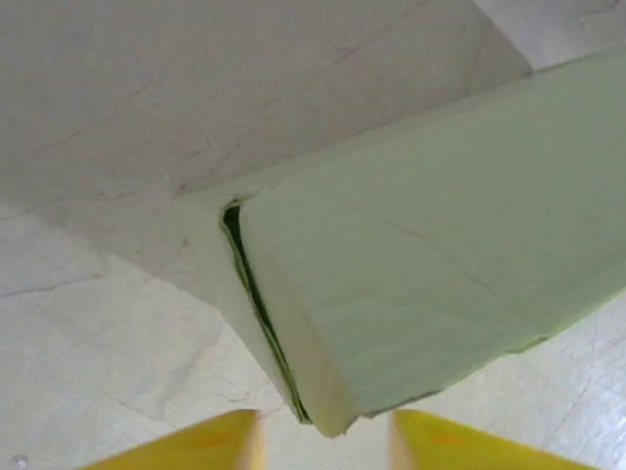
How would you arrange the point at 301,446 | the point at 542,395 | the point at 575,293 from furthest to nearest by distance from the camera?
the point at 542,395, the point at 301,446, the point at 575,293

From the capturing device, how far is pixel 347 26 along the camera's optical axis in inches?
7.71

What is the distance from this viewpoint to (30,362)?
0.17 m

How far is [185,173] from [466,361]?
4.84 inches

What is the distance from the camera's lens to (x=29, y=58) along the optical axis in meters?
0.17

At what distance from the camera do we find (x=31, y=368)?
17.4 cm

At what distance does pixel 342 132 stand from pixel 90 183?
0.09 m

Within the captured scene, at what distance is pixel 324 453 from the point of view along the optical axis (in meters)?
0.21

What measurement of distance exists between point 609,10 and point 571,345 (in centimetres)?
14.4

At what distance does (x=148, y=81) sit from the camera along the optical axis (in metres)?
0.18

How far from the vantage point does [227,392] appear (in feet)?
0.64

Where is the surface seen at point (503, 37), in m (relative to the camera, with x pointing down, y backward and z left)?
(-0.078, -0.216, -0.075)

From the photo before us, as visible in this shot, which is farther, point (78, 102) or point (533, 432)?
point (533, 432)

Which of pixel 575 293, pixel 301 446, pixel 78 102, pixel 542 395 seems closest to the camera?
pixel 575 293

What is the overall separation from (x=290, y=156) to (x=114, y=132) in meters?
0.06

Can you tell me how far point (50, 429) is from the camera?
17.7 centimetres

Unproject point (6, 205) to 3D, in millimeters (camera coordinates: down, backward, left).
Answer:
(-9, -167, 92)

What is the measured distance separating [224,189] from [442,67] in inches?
3.74

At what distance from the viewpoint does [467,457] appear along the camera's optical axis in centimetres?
7.2

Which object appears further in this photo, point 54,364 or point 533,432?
point 533,432

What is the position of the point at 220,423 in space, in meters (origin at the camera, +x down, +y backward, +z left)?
(0.029, -0.085, 0.014)

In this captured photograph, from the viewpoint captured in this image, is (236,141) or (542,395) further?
(542,395)
